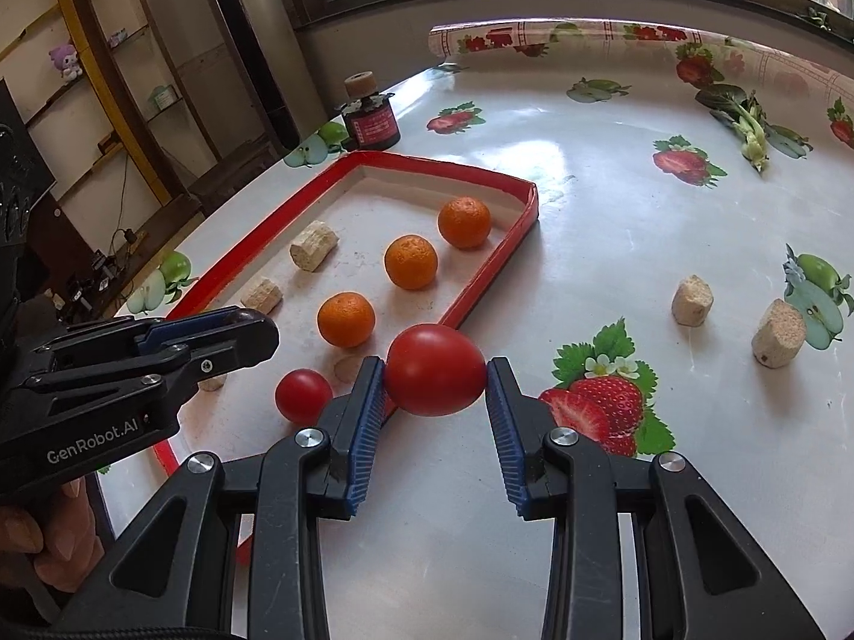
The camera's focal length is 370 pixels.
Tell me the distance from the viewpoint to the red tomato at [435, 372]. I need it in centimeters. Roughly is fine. Roughly 11 centimeters.
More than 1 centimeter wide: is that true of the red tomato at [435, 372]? yes
